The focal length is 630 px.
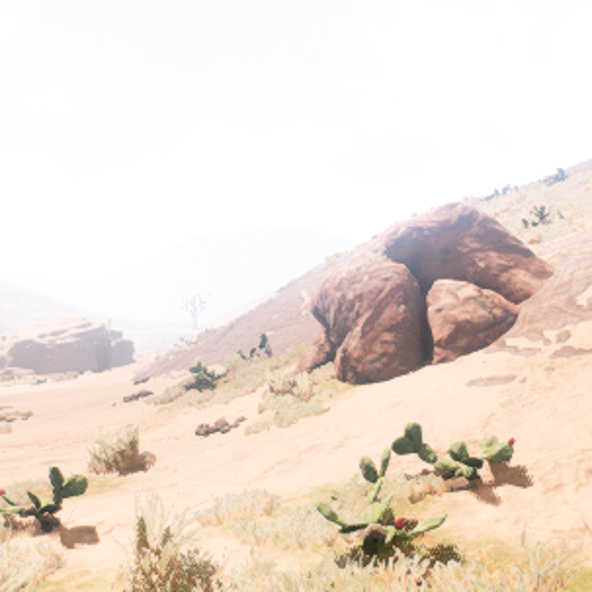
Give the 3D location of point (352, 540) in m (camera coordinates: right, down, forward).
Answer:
(0.33, 1.40, 3.46)

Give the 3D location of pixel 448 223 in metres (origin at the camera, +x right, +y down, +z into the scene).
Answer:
(2.50, -1.14, 10.05)

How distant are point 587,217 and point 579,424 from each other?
29.7 ft

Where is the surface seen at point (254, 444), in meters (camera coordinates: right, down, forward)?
(-0.42, 1.64, 6.76)

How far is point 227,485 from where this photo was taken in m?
5.22

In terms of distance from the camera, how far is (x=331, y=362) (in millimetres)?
10077

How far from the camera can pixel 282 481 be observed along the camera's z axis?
5094 mm

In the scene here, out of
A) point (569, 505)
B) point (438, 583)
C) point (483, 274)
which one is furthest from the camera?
point (483, 274)

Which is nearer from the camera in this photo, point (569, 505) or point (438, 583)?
point (438, 583)

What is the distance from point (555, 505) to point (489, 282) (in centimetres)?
619

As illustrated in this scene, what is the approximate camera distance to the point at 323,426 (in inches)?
273

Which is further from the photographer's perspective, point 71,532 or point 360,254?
point 360,254

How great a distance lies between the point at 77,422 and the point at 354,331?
5.64m

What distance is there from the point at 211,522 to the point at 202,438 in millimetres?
3730

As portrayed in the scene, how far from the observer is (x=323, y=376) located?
31.6 ft

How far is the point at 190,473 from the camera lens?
19.2ft

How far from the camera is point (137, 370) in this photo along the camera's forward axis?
26102 millimetres

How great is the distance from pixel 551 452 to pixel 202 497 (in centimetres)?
273

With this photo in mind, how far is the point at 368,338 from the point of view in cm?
880

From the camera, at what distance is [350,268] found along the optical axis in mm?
9812

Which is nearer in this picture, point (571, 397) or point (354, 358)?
point (571, 397)

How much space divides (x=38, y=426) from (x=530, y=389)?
28.2 ft

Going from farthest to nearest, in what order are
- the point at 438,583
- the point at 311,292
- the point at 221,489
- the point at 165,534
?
1. the point at 311,292
2. the point at 221,489
3. the point at 165,534
4. the point at 438,583
